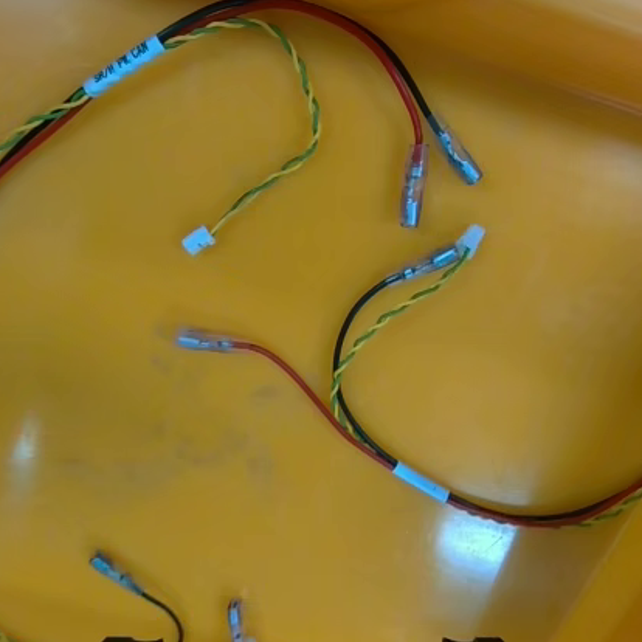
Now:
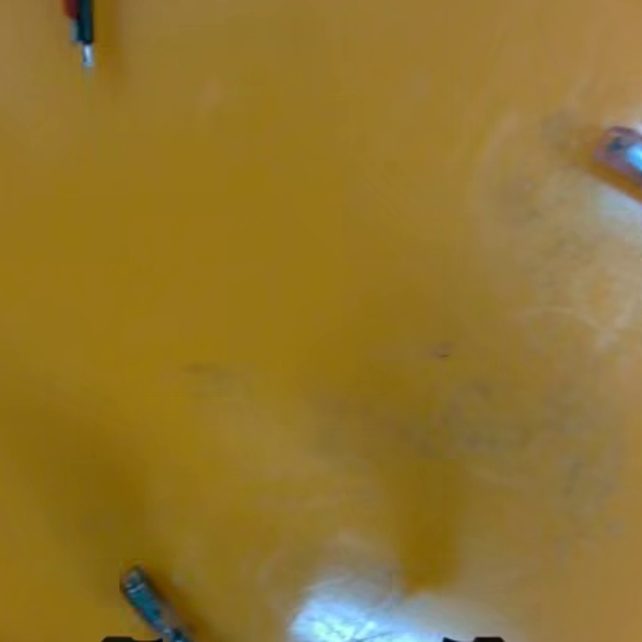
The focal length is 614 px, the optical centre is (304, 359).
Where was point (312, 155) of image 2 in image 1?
[77, 393]
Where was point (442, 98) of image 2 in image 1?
[115, 359]
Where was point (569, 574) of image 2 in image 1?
[285, 530]
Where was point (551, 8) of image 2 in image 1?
[140, 316]
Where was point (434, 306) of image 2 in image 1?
[155, 434]
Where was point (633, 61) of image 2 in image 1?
[184, 323]
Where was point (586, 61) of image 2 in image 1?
[165, 329]
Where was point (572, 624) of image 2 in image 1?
[302, 553]
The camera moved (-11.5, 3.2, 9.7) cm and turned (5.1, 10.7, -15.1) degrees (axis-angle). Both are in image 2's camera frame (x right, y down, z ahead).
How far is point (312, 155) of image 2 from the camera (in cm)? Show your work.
Same point in image 1: (77, 393)
Lens distortion: small
With the camera's turn undone = (77, 393) rotated by (-5.1, -10.7, 15.1) degrees = (-74, 371)
Shift in x = -74 - 312 = -386 px
Pixels from centre = -74 - 304 = -378 px
Depth = (focal length × move right - pixels from centre × move ahead) / shift = (614 × (-11.5) - (-378) × 9.7) / (-386) = (-7061 - (-3666.6)) / (-386) = -3394.4 / (-386) = 8.8 cm
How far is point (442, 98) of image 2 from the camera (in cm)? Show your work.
Same point in image 1: (115, 359)
Lens distortion: small
With the camera's turn undone = (115, 359) rotated by (-5.1, -10.7, 15.1) degrees = (-19, 346)
Shift in x = -19 - 442 = -461 px
Pixels from centre = -19 - 304 = -323 px
Depth = (focal length × move right - pixels from centre × move ahead) / shift = (614 × (-11.5) - (-323) × 9.7) / (-461) = (-7061 - (-3133.1)) / (-461) = -3927.9 / (-461) = 8.5 cm
